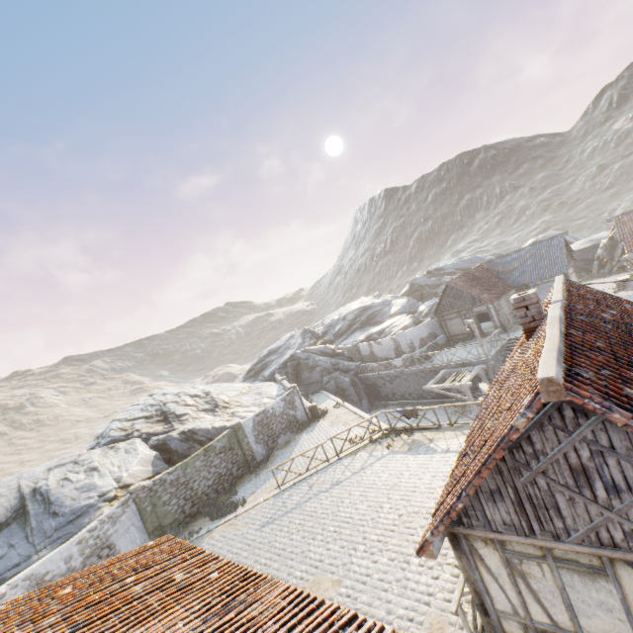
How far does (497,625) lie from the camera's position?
20.8ft

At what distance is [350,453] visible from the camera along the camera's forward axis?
17.5m

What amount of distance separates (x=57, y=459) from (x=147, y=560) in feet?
54.3

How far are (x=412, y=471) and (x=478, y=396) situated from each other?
13486 millimetres

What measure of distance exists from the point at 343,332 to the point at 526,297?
36446 mm

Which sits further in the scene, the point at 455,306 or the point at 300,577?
the point at 455,306

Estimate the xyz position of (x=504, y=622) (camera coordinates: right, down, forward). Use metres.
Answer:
(3.72, 6.05, 6.25)

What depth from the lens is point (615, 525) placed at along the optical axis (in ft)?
14.7

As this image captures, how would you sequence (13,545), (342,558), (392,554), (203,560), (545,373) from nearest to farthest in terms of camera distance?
(545,373) → (203,560) → (392,554) → (342,558) → (13,545)

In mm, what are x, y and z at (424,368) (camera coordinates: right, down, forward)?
(9346, 4481, 27312)

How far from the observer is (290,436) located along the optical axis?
23.7 metres

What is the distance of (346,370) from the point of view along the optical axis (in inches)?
1342

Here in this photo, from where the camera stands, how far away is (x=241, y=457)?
20.5 m

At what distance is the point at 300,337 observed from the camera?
42594 millimetres

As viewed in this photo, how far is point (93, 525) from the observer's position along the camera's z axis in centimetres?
1428

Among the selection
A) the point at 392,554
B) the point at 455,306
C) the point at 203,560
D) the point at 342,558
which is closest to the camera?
the point at 203,560

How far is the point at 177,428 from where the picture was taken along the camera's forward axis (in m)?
24.4

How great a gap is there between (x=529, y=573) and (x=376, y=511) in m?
7.19

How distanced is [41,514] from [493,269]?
127 ft

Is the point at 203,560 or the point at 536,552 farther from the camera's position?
the point at 203,560

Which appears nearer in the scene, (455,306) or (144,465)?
(144,465)

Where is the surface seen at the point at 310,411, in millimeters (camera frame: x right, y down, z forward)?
(-516, 7662, 25406)

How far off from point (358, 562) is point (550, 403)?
29.2 ft
